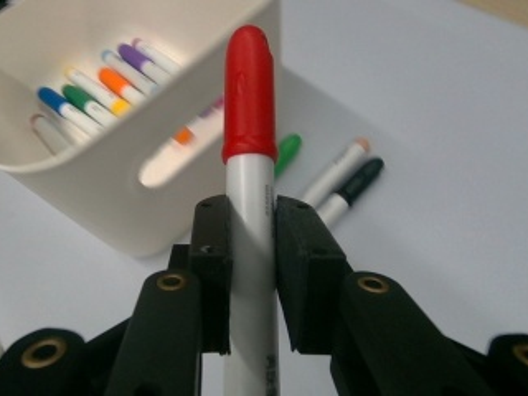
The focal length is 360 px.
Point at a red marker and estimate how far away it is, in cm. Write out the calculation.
Pixel: (248, 152)
Endpoints: (232, 211), (273, 211)
Size in pixels = 273 - 232 = 41 px
Real size ≈ 1.1 cm
Depth = focal length · real size / size in pixels = 360 · 1.1 / 41 = 9.7 cm
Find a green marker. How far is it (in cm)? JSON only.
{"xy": [289, 144], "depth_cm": 29.0}
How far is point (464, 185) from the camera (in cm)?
26.4
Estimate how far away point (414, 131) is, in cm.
29.1
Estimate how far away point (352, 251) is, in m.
0.257
